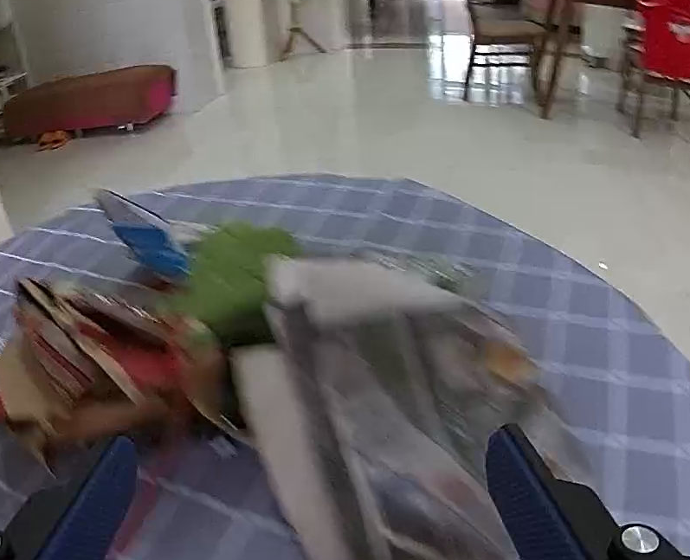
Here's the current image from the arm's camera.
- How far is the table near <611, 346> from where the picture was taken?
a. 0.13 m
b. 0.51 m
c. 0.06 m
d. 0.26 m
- d. 0.26 m
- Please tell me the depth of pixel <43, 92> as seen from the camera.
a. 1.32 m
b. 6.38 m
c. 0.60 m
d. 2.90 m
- d. 2.90 m
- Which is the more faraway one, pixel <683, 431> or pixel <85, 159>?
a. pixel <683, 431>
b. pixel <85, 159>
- b. pixel <85, 159>
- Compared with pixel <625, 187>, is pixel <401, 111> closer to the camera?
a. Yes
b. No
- b. No
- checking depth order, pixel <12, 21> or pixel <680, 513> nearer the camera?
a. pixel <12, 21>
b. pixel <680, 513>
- b. pixel <680, 513>
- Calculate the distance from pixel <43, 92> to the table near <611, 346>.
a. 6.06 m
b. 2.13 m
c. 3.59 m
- c. 3.59 m
